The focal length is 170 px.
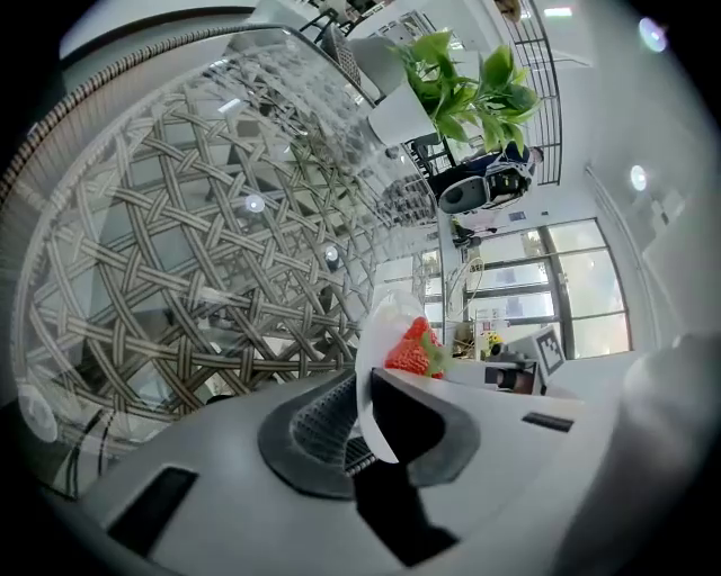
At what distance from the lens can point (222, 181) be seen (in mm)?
87

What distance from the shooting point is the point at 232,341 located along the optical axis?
8.8cm

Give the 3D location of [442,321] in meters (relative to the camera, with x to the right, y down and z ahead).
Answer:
(0.200, 0.088, 0.402)

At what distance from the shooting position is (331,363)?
0.479ft

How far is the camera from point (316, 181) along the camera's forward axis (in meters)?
0.16

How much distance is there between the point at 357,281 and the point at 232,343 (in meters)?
0.13

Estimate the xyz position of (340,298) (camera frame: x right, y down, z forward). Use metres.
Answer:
(-0.022, 0.012, 0.166)

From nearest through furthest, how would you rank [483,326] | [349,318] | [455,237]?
[349,318] < [483,326] < [455,237]

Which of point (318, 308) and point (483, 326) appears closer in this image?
point (318, 308)

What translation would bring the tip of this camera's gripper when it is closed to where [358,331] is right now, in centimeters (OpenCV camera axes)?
(-1.2, -0.4, 7.1)

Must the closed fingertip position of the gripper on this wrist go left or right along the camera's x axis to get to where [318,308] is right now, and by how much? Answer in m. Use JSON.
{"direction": "left", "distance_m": 0.047}

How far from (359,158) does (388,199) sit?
0.272 feet

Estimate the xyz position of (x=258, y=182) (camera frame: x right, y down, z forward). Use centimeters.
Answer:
(-8.2, -8.1, 10.9)

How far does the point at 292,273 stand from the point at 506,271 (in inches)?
209.41

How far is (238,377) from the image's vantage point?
0.09m

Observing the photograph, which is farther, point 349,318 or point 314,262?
point 349,318

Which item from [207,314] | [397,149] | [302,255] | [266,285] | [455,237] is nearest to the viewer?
[207,314]

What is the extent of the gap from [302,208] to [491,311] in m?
1.38

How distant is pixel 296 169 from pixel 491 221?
212.76 inches

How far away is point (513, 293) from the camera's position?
350.2 cm

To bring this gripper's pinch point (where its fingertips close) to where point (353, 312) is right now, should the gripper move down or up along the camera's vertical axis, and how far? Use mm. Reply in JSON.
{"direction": "up", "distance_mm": 26}

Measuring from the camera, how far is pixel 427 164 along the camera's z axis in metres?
1.57

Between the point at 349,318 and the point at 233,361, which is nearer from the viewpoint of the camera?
the point at 233,361

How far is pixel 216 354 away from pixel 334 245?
0.13 m

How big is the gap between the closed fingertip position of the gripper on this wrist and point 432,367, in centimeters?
7.9

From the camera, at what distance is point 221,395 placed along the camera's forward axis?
0.244 feet

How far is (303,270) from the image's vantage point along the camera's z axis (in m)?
0.14
